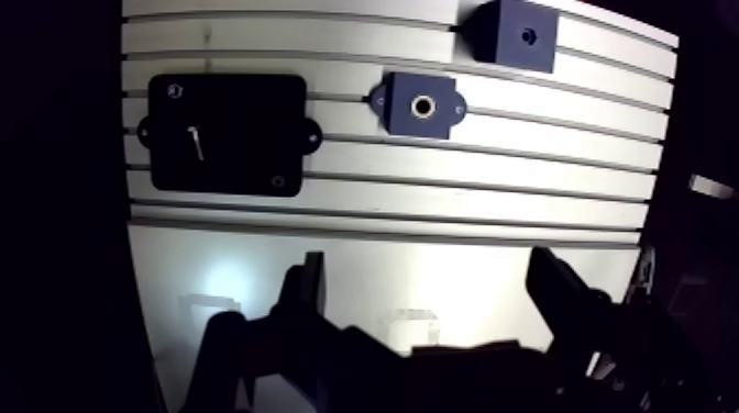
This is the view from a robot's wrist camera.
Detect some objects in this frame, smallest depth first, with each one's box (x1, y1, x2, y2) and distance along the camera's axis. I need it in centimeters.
1. dark blue box: [459, 0, 559, 72], 40.9 cm
2. dark blue box: [370, 72, 467, 139], 47.9 cm
3. black rectangular plate: [147, 74, 306, 197], 49.9 cm

